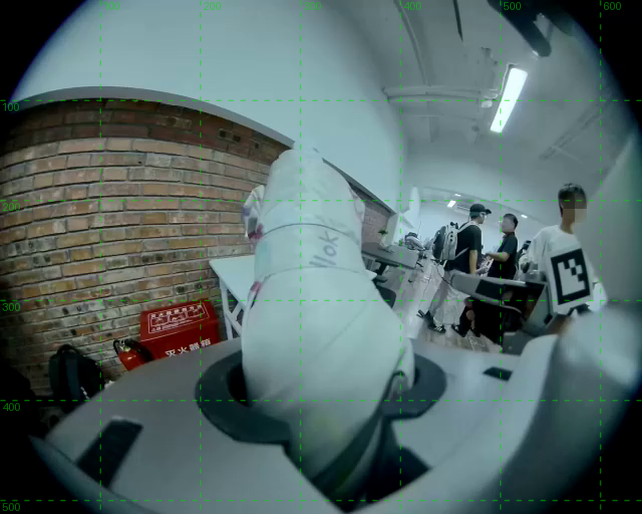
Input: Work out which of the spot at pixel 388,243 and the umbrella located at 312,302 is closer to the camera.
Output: the umbrella located at 312,302
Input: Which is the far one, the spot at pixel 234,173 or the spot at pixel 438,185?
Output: the spot at pixel 438,185
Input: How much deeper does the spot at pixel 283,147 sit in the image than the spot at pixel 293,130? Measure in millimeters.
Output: roughly 146 millimeters
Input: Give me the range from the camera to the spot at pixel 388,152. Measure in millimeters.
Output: roughly 1746 millimeters
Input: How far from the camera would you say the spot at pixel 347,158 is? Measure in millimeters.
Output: roughly 1100 millimeters
